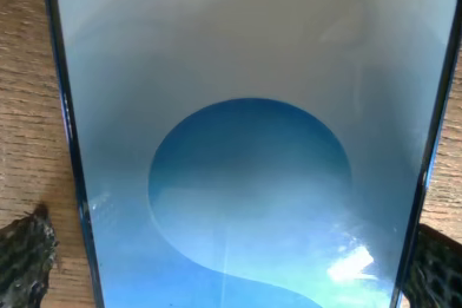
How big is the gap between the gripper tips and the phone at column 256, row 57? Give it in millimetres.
approximately 49 mm
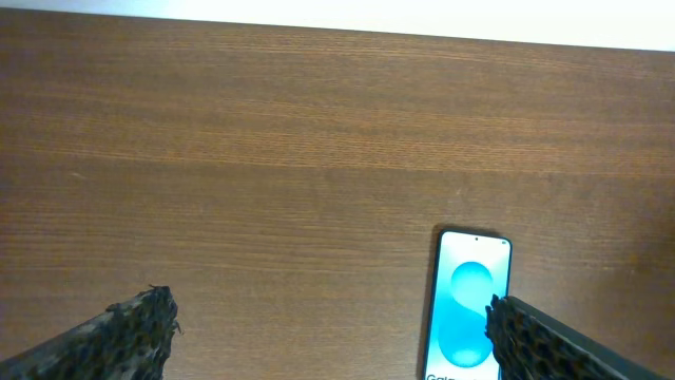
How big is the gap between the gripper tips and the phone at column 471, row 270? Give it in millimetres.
approximately 287 mm
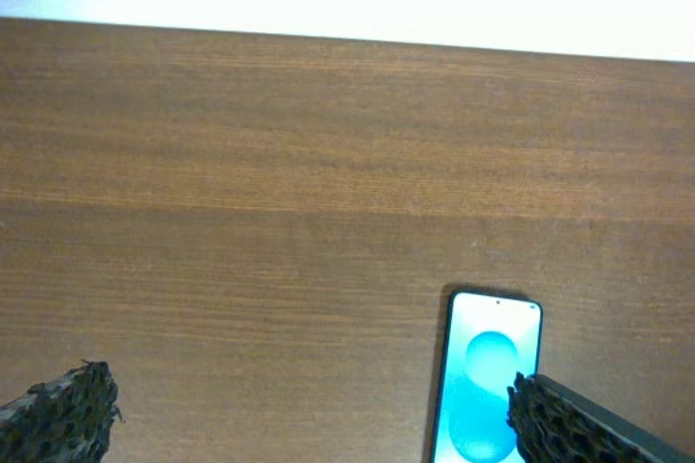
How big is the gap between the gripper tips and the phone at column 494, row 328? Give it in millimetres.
approximately 288 mm
